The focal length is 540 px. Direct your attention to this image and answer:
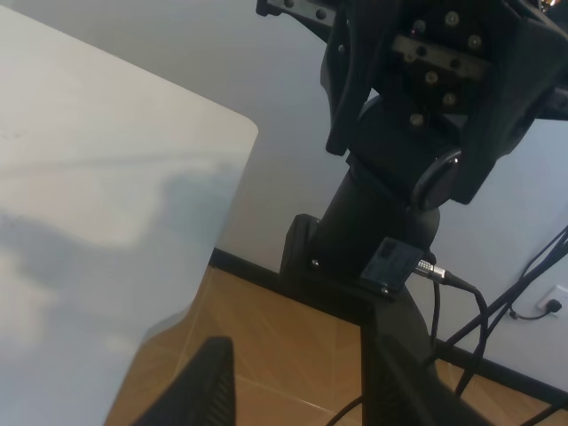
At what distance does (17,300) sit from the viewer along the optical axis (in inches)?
14.42

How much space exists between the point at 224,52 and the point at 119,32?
213 millimetres

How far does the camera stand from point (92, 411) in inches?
13.22

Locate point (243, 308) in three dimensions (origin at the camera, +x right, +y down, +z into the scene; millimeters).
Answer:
(-126, 259, 1513)

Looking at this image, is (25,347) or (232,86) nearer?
(25,347)

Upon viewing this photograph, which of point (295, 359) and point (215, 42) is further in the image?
point (295, 359)

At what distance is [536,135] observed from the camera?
3.696 feet

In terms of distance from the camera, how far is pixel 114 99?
0.59 meters

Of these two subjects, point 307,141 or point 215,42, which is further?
point 307,141

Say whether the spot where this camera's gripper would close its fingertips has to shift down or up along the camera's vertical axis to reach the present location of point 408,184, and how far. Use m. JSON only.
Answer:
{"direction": "up", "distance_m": 0.053}

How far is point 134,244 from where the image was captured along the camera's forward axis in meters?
0.45

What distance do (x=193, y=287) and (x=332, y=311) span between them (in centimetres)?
12.6

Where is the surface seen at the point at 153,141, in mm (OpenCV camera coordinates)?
(-142, -78, 565)

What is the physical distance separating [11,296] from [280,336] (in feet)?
3.87

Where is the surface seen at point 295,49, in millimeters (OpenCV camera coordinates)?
(15, -332, 1076)

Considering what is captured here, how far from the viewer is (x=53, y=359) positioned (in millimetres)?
349

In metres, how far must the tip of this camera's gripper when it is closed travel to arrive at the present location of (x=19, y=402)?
0.27

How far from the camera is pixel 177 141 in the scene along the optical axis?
23.02 inches

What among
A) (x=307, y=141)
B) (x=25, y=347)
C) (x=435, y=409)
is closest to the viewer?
(x=435, y=409)

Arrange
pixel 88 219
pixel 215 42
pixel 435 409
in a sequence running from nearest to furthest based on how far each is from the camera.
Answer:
1. pixel 435 409
2. pixel 88 219
3. pixel 215 42

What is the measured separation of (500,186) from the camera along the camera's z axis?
121.2cm

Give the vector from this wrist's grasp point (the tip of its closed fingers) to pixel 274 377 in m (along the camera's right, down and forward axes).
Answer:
(-0.039, 0.385, 1.266)

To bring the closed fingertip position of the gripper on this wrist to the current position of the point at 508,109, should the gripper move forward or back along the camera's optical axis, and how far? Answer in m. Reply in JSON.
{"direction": "forward", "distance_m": 0.084}

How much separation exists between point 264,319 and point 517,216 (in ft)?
2.35

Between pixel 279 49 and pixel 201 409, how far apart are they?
105.7 centimetres

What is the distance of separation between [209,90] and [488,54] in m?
0.99

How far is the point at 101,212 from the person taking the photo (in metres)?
0.46
